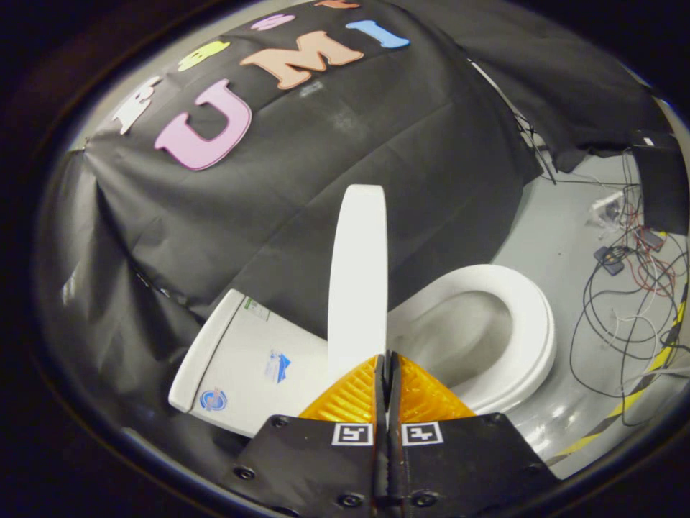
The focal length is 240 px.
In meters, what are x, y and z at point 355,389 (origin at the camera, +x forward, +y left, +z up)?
(0.096, -0.002, -0.071)

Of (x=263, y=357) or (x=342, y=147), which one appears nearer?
(x=263, y=357)

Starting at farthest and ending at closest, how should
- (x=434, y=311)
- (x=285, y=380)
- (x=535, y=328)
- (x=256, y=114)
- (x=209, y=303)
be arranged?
(x=209, y=303) > (x=256, y=114) > (x=434, y=311) > (x=285, y=380) > (x=535, y=328)

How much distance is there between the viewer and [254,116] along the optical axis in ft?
1.761

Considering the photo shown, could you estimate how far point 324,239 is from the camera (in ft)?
2.212

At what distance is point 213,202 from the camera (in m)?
0.597

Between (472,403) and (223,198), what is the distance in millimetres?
766

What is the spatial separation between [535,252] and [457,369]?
2.222ft

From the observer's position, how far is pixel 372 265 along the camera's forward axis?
146 mm

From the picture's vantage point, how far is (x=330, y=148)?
0.606 m

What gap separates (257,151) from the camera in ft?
1.891

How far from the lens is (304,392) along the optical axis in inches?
14.64

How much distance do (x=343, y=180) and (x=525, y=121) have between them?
1265mm

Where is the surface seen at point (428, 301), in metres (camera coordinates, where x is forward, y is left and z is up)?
(0.433, -0.162, -0.095)

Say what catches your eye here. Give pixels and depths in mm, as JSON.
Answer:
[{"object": "tank", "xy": [249, 359], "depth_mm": 362}, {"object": "open seat", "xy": [522, 324], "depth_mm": 240}, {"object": "toilet lid", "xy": [357, 273], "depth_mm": 145}, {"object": "floor", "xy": [558, 237], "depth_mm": 672}]

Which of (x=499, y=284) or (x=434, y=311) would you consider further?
(x=434, y=311)

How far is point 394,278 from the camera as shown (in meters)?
0.743

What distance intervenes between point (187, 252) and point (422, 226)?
74.9cm
